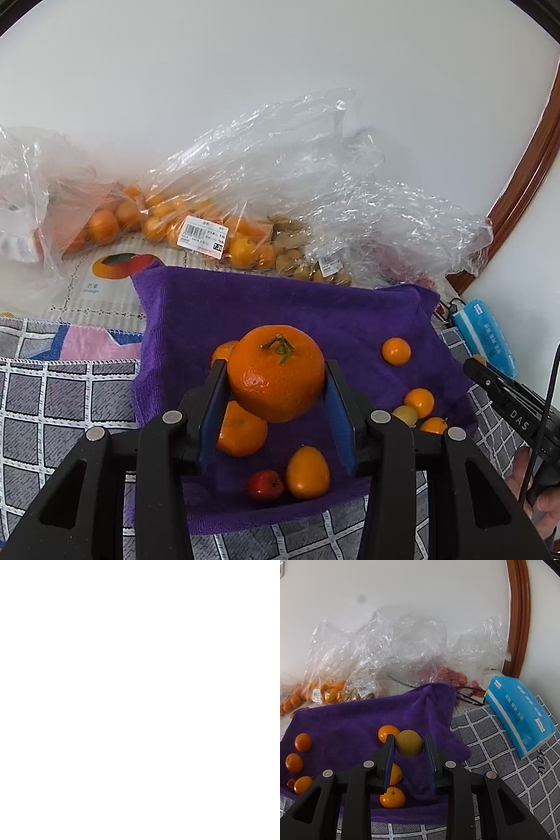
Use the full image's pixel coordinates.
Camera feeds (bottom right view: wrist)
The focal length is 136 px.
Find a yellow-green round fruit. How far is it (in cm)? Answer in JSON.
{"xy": [409, 743], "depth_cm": 11.1}
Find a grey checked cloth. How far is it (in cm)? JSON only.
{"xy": [506, 752], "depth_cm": 16.7}
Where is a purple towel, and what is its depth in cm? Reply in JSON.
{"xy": [354, 717], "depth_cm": 26.9}
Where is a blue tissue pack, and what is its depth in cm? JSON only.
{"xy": [519, 712], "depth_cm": 16.3}
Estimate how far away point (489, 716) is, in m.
0.223
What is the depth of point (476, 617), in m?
0.316
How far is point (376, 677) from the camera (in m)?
0.282
